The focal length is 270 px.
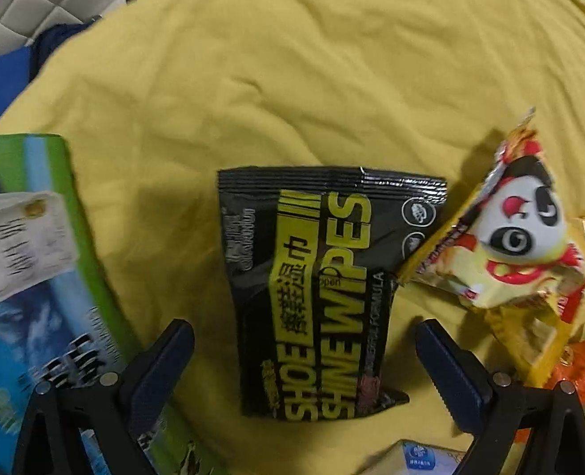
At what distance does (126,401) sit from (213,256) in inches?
2.69

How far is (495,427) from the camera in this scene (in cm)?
4.2

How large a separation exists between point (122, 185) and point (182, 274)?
0.052m

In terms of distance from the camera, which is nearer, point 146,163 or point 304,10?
point 304,10

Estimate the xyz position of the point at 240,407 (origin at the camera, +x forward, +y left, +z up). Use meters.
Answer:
(0.129, 0.030, -0.095)

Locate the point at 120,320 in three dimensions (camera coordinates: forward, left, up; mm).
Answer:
(120, 93, -44)

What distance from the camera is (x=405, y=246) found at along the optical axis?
87mm

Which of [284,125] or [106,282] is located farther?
[106,282]

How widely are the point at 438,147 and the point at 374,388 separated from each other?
0.345ft

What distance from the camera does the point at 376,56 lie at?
0.086 meters

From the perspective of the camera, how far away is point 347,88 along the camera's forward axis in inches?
3.57

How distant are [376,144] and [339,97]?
23 millimetres

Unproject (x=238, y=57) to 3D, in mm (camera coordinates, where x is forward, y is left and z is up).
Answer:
(90, 22, 72)

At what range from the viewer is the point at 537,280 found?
64 mm

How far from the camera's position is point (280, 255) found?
95 mm

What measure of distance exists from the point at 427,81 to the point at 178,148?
0.345 feet

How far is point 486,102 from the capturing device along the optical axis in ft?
0.274

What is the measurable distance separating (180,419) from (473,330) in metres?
0.174

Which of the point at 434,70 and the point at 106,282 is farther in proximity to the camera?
the point at 106,282

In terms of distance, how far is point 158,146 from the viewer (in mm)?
103

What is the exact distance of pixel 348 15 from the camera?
0.083 metres
